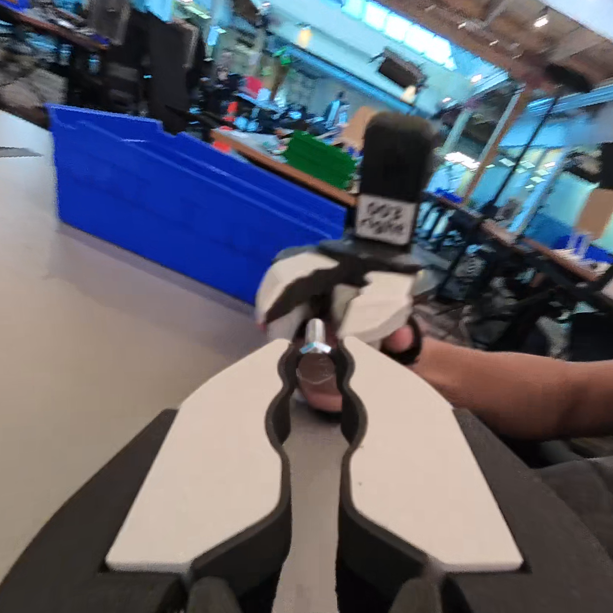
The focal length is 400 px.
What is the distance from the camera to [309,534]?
0.20 metres

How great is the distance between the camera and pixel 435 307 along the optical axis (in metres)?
3.59

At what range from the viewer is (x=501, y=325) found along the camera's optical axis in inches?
140.68

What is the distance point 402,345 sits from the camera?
0.958 feet

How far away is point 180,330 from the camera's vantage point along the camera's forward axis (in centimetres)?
34.4

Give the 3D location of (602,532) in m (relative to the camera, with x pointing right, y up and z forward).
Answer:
(0.188, -0.144, 0.227)

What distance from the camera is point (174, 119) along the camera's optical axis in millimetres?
2115

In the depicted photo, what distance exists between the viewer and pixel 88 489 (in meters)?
0.07

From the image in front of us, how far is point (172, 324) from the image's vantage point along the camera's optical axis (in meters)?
0.35

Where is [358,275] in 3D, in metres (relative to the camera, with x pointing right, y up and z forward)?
(0.034, 0.018, 0.266)

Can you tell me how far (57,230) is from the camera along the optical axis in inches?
16.63

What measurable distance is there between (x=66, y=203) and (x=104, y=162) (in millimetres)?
67

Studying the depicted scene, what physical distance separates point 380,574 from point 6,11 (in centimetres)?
378.3

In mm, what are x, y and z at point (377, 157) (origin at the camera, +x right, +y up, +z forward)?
(46, 91, 274)
